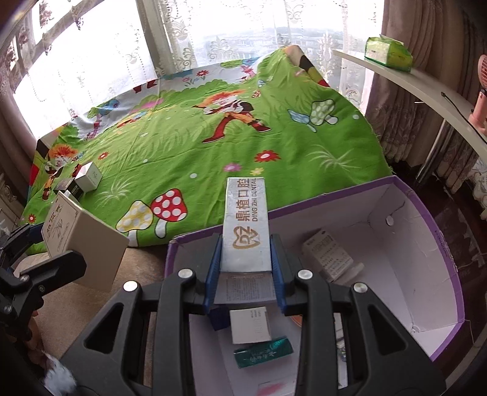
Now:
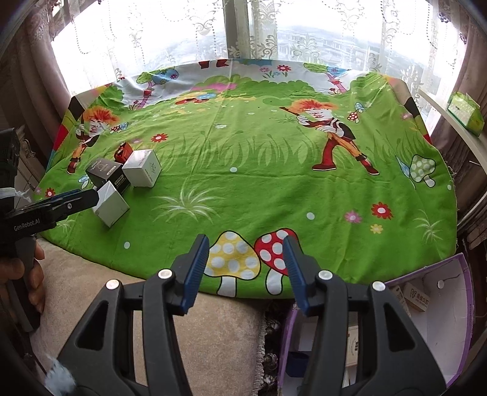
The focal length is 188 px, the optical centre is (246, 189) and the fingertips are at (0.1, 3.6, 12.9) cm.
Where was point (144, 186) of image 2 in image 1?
[91, 190]
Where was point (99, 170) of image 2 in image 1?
[61, 186]
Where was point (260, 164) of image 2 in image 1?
[164, 152]
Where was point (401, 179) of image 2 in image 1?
[290, 125]
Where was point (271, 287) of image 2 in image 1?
[158, 231]
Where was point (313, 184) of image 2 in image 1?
[200, 153]
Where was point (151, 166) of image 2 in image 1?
[93, 173]
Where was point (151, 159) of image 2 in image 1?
[92, 168]
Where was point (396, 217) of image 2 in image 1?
[284, 158]
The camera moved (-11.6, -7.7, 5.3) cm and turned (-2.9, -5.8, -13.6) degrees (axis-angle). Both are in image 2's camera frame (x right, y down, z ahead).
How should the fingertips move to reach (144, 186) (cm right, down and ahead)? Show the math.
In image 1: (91, 190)
Lens distortion: too large to triangulate
Estimated depth ~ 25.3 cm
Right of the camera ~ -15.4 cm
Down from the camera ~ -0.4 cm
Offset = (right, down, depth) - fingertips = (-15.4, -0.4, 25.3) - (0.1, 3.6, 12.9) = (-15.5, -4.0, 12.4) cm
Between the fingers? no
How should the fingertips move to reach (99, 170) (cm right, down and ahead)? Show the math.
In image 1: (61, 186)
Lens distortion: too large to triangulate
Estimated depth ~ 22.8 cm
Right of the camera ~ -23.4 cm
Down from the camera ~ -3.0 cm
Offset = (right, down, depth) - fingertips = (-23.4, -3.0, 22.8) - (0.1, 3.6, 12.9) = (-23.5, -6.6, 9.9) cm
Between the fingers? no
